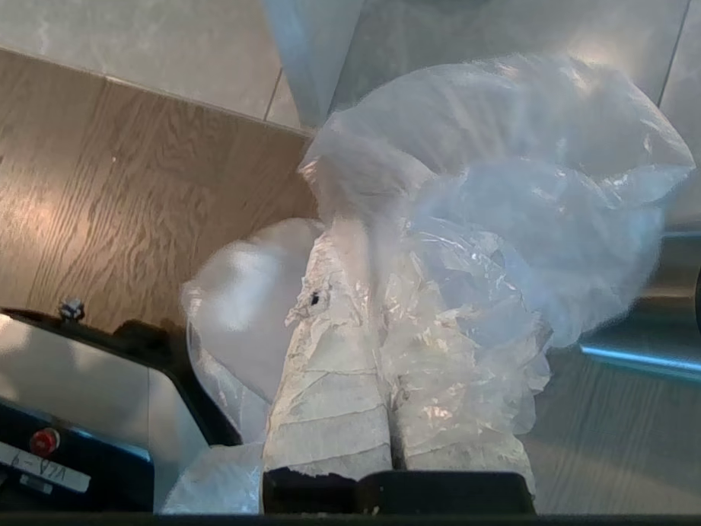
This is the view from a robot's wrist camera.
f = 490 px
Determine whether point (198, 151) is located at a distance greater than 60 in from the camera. No.
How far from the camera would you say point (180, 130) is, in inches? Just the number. 32.7
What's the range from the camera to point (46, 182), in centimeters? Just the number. 82.7
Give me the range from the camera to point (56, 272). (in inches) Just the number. 32.1
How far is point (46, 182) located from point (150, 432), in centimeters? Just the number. 53.3
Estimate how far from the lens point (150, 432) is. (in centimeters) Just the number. 54.5
